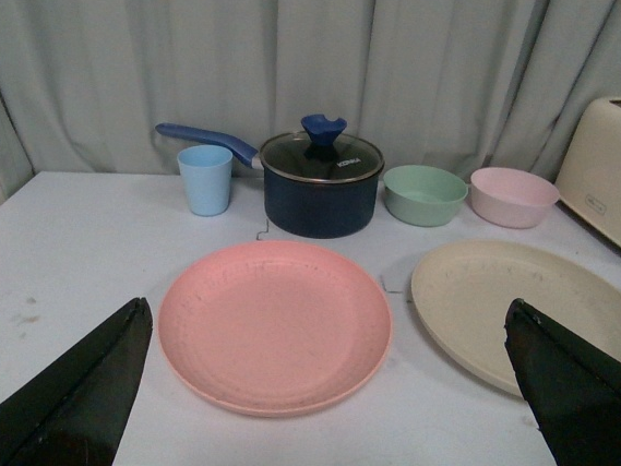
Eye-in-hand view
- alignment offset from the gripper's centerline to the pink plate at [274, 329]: left by 1.4 centimeters; down by 25.3 centimeters
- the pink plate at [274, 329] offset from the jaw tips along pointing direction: 24.2 centimeters
